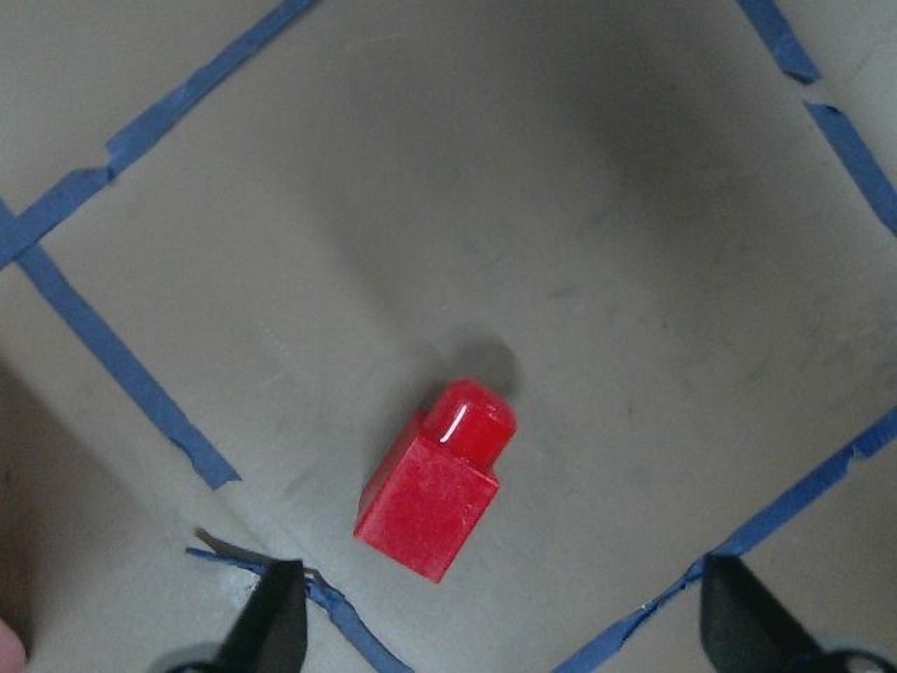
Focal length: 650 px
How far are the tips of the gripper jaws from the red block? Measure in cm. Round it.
4 centimeters.
